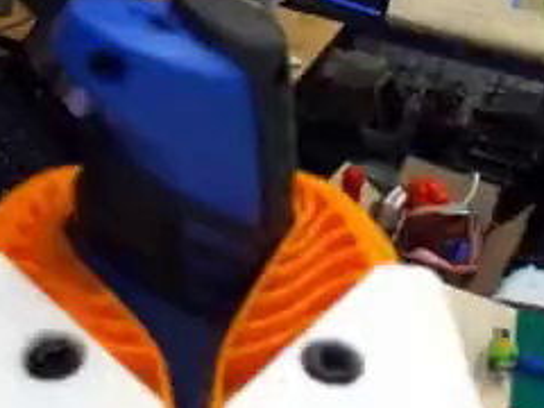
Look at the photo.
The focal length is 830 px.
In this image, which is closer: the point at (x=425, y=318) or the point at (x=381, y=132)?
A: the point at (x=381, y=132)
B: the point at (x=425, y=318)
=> B
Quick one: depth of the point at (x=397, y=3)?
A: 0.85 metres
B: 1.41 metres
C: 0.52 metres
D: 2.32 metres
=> D
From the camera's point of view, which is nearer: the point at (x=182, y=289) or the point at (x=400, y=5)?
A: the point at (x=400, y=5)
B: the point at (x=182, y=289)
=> B
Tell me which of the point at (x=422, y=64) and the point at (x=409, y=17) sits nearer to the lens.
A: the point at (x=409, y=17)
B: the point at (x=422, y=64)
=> A
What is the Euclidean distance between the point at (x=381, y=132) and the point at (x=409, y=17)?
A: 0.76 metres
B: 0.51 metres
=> A
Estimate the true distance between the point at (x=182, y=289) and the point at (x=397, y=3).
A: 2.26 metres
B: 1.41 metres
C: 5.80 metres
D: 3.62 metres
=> A
